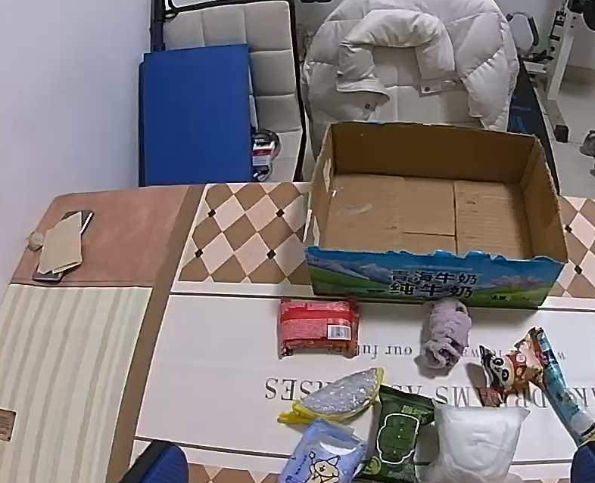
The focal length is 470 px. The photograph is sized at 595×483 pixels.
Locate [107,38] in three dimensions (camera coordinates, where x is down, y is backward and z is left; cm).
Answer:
(-46.5, -92.2, 44.6)

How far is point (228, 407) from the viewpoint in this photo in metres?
0.55

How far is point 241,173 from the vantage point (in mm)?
1124

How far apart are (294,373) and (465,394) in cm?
21.6

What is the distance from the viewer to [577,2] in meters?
1.49

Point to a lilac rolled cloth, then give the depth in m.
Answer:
(446, 335), 0.528 m

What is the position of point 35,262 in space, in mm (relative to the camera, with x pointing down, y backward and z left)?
(21, -737, 474)

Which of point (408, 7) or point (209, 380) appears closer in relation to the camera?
point (209, 380)

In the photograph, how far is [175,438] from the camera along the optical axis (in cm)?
52.7

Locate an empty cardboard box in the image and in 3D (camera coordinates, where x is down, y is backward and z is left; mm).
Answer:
(431, 205), at (-59, -707, -208)

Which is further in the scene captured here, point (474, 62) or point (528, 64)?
point (528, 64)

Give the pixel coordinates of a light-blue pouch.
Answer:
(321, 465)

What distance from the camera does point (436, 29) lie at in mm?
1053

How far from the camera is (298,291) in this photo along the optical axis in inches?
25.22

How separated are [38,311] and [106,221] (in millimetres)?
195

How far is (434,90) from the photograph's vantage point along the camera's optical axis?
1.20 metres

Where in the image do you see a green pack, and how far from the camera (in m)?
(397, 437), 0.478 m

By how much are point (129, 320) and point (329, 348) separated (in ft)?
0.97

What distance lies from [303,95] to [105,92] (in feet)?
1.74

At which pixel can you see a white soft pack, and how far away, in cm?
[475,450], 43.9 cm

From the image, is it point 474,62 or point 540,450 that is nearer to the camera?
point 540,450

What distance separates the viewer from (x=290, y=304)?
61.0cm

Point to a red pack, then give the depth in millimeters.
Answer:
[318, 326], 580 millimeters
